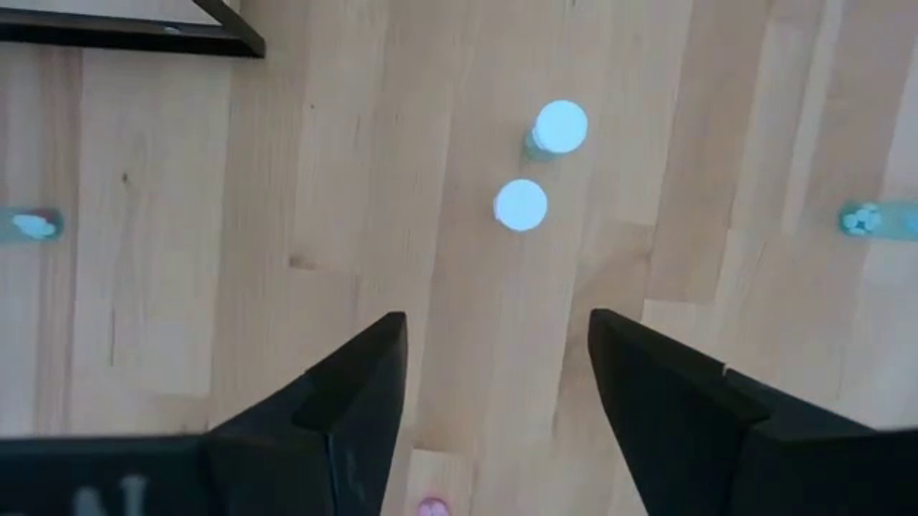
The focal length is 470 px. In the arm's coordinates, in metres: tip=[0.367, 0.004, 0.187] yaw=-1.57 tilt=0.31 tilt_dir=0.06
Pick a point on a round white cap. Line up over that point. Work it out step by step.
Round white cap: pixel (521, 201)
Spot straight below the gripper: (478, 267)
Offset right in the picture: about 0.020 m
Offset up in the picture: about 0.040 m
Picture right, in the arm's axes = (cos(yaw), sin(yaw)) = (cos(-1.57), sin(-1.57)) = (0.001, -1.000)
Picture up, in the arm's axes = (-sin(yaw), cos(yaw)) = (1.000, 0.001)
Move = offset right * picture right + offset up * picture up = 0.020 * (0.001, -1.000) + 0.040 * (1.000, 0.001) = (0.040, -0.020) m
Goal = tip + move = (0.367, 0.004) + (0.040, -0.020) = (0.407, -0.016) m
Length of the move = sqrt(0.040^2 + (-0.020)^2) = 0.045 m
Lined up before moving (within 0.02 m)? 0.045 >= 0.02, so no
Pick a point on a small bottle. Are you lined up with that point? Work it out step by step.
Small bottle: pixel (30, 224)
Spot straight below the gripper: (478, 267)
Offset right in the picture: about -0.285 m
Offset up in the picture: about 0.028 m
Picture right, in the arm's axes = (cos(yaw), sin(yaw)) = (cos(-1.57), sin(-1.57)) = (0.001, -1.000)
Picture up, in the arm's axes = (-sin(yaw), cos(yaw)) = (1.000, 0.001)
Move = offset right * picture right + offset up * picture up = -0.285 * (0.001, -1.000) + 0.028 * (1.000, 0.001) = (0.028, 0.285) m
Goal = tip + move = (0.367, 0.004) + (0.028, 0.285) = (0.395, 0.289) m
Length of the move = sqrt(0.028^2 + 0.285^2) = 0.286 m
Lined up (within 0.02 m)? 0.286 >= 0.02, so no
